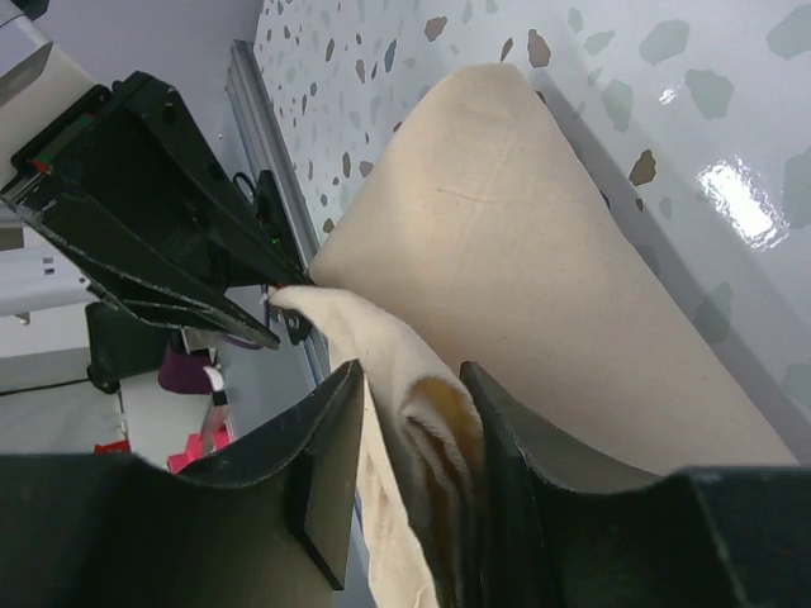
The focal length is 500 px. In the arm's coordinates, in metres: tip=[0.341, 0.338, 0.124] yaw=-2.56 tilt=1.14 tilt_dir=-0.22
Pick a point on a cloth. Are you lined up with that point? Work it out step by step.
Cloth: at (421, 462)
Spot straight below the gripper: (410, 371)
Offset right in the picture ≈ 0.019 m
Offset up in the picture ≈ -0.020 m
Picture right, in the arm's axes = (cos(yaw), sin(yaw)) = (cos(-2.56), sin(-2.56)) = (-0.836, -0.549)
Picture up, in the arm's axes = (-sin(yaw), cos(yaw)) = (0.549, -0.836)
Move = offset right × picture right + offset up × picture up = 0.019 × (-0.836, -0.549) + (-0.020) × (0.549, -0.836) = (-0.027, 0.006) m
Goal = tip + move = (0.341, 0.338) + (-0.027, 0.006) = (0.314, 0.344) m
Distance to move = √((-0.027)² + 0.006²) = 0.028 m
Lined up (within 0.02 m)? 0.028 ≥ 0.02, so no
